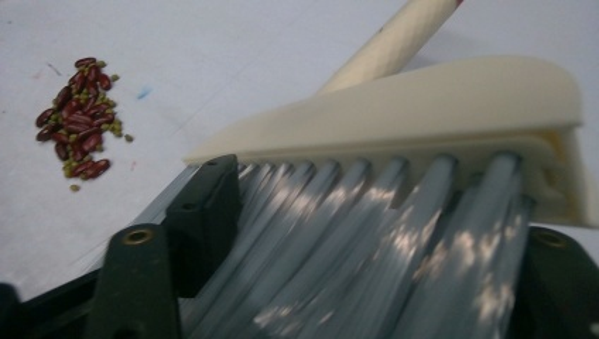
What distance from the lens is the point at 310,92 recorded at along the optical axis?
0.679 ft

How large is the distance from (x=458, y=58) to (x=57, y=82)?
0.295m

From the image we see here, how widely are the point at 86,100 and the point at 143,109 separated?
0.044 meters

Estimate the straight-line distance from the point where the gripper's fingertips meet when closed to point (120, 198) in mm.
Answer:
127

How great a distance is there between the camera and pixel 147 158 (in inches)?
7.37

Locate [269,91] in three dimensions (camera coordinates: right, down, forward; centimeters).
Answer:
(-2.0, -5.4, 21.0)

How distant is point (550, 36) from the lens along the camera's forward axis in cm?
22.2

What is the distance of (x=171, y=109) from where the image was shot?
207mm

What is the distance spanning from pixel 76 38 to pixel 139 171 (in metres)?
0.163

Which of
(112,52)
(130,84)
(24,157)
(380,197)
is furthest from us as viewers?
(112,52)

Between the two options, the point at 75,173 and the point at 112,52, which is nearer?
the point at 75,173

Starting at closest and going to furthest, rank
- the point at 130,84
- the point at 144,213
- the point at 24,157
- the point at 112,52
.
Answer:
the point at 144,213
the point at 24,157
the point at 130,84
the point at 112,52

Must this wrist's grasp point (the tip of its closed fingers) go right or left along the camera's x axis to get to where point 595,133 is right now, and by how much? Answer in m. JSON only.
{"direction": "right", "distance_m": 0.163}

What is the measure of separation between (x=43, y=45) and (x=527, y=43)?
0.381 m

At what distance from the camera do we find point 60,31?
265mm

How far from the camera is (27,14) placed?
28.2 cm

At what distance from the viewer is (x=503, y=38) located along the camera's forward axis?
224 millimetres

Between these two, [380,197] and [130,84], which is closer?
[380,197]

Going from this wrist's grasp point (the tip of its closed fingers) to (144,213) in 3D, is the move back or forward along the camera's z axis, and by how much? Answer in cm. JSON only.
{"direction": "forward", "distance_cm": 5.3}

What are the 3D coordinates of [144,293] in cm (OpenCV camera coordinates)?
(-2.8, 2.2, 5.5)

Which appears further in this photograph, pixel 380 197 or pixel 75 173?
pixel 75 173

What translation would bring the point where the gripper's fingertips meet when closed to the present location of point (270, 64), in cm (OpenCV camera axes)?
(-3.0, -8.3, 11.2)

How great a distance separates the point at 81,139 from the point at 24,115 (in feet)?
0.189

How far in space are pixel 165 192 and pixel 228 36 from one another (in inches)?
5.60

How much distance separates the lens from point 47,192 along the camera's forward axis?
0.179 metres

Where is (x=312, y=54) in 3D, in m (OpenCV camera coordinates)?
(0.010, -0.085, 0.228)

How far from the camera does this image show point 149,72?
229 millimetres
